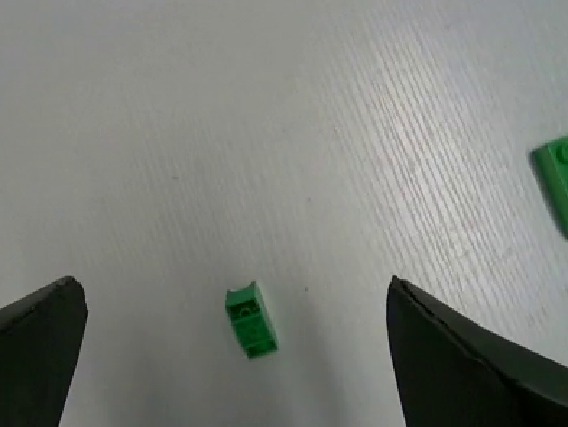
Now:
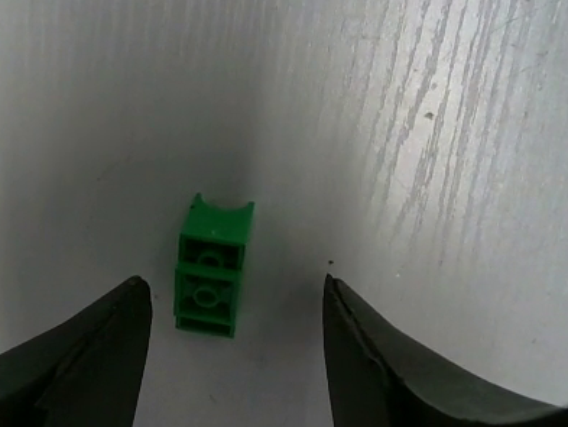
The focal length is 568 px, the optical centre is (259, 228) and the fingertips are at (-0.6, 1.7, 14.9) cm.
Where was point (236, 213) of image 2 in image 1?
[247, 288]
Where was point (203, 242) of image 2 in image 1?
[237, 305]
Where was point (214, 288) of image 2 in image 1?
[254, 325]
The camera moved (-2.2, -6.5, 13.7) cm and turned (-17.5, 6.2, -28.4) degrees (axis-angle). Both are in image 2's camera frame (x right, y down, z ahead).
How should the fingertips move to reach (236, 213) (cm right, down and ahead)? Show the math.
Same point in image 1: (247, 288)
Lens distortion: small
Without the rotation = (247, 288) rotated by (17.5, -6.2, 28.4) degrees = (202, 91)
Parallax in y = 91 - 213 = -122 px
Pixels from centre = 91 - 228 = -137 px
Depth = (focal length × move down - pixels from centre × move ahead) / parallax = (568 × (-6.5) - (-137) × 13.7) / (-122) = (-3692 - (-1876.9)) / (-122) = -1815.1 / (-122) = 14.9 cm
Right of the camera = (x - centre x) × depth / focal length = (236 - 259) × 14.9 / 568 = -0.6 cm
Down from the camera = (y - centre y) × depth / focal length = (213 - 228) × 14.9 / 568 = -0.4 cm
From the fingertips = (right, down, depth) - fingertips = (-0.6, -0.4, 14.9) - (-0.6, 1.7, 14.9) = (0.0, -2.1, 0.0) cm
Is that point where the fingertips would close? maybe
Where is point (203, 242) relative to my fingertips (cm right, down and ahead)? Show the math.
Same point in image 1: (237, 305)
Lens distortion: small
Without the rotation = (237, 305) rotated by (17.5, -6.2, 28.4) degrees = (185, 101)
Parallax in y = 101 - 242 = -141 px
Pixels from centre = 101 - 228 = -127 px
Depth = (focal length × move down - pixels from centre × move ahead) / parallax = (568 × (-6.5) - (-127) × 13.7) / (-141) = (-3692 - (-1739.9)) / (-141) = -1952.1 / (-141) = 13.8 cm
Right of the camera = (x - centre x) × depth / focal length = (203 - 259) × 13.8 / 568 = -1.4 cm
Down from the camera = (y - centre y) × depth / focal length = (242 - 228) × 13.8 / 568 = 0.3 cm
From the fingertips = (right, down, depth) - fingertips = (-1.4, 0.3, 13.8) - (-0.6, 1.7, 14.9) = (-0.8, -1.4, -1.1) cm
Is that point where the fingertips would close? maybe
